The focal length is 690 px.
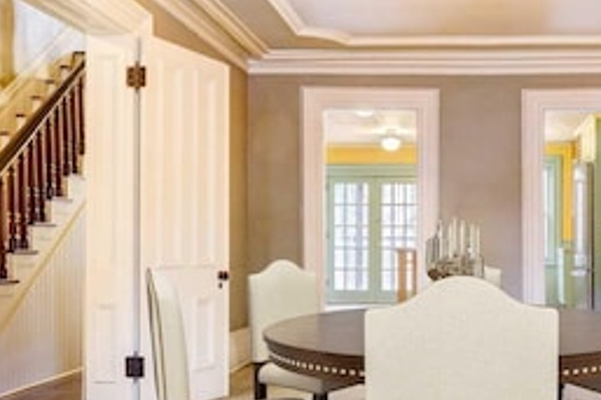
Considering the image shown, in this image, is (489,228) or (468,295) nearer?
(468,295)

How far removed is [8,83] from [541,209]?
5254 millimetres

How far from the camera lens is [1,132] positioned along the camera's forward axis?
23.4 feet

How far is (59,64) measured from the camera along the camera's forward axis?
795cm

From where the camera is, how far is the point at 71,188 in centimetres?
634

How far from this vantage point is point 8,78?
7.66 meters

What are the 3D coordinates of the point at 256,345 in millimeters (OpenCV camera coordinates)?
(-187, 699, 3417)

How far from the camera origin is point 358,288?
1122cm

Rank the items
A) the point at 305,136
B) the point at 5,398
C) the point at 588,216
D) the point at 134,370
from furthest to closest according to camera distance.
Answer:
1. the point at 588,216
2. the point at 305,136
3. the point at 5,398
4. the point at 134,370

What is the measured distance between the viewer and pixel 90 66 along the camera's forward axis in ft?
14.7

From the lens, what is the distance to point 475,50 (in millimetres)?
5651

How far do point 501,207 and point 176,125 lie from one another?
9.02 feet

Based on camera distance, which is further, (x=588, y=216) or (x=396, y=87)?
(x=588, y=216)

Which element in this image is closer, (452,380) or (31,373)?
(452,380)

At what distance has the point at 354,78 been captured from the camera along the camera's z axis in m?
6.10

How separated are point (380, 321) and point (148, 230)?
9.31ft

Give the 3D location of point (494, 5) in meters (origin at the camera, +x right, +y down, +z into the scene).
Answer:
(1.34, -1.33, 4.69)

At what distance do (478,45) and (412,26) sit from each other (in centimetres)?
62

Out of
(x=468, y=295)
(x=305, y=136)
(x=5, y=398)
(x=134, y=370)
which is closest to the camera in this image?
(x=468, y=295)

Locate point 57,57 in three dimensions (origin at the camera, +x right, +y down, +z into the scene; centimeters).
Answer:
(-241, -146, 823)

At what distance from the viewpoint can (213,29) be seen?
213 inches

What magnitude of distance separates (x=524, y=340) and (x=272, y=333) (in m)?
1.25

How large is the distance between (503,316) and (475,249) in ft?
3.89
